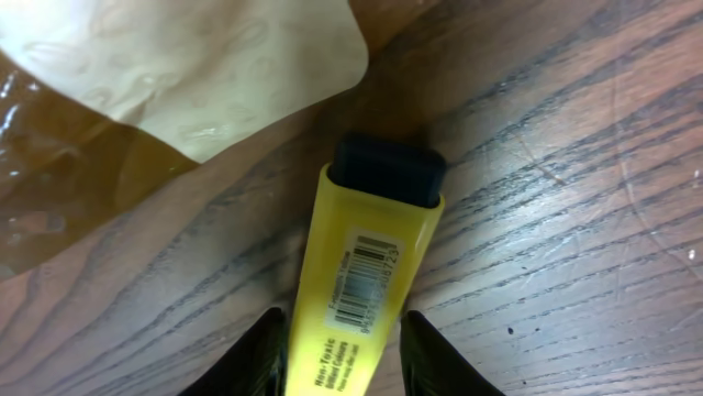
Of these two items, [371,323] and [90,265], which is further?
[90,265]

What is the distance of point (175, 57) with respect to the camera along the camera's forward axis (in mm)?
62

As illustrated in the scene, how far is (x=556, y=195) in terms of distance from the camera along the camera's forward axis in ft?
0.269

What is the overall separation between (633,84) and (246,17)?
0.245 ft

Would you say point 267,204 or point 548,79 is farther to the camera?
point 267,204

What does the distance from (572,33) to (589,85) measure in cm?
1.1

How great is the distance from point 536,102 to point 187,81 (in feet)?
0.227

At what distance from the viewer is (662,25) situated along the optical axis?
0.064 meters

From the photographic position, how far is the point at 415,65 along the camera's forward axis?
0.238ft

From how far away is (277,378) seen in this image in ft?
0.274

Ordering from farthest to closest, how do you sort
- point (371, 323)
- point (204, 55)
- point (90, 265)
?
point (90, 265), point (371, 323), point (204, 55)

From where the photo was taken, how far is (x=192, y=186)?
0.305ft

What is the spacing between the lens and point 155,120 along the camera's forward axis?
0.226 ft

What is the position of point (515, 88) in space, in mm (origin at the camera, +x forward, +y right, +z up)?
(72, 34, 22)

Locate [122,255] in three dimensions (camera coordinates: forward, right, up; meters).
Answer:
(0.108, -0.069, -0.018)

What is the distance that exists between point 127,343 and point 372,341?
0.320ft

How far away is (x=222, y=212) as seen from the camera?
96 millimetres
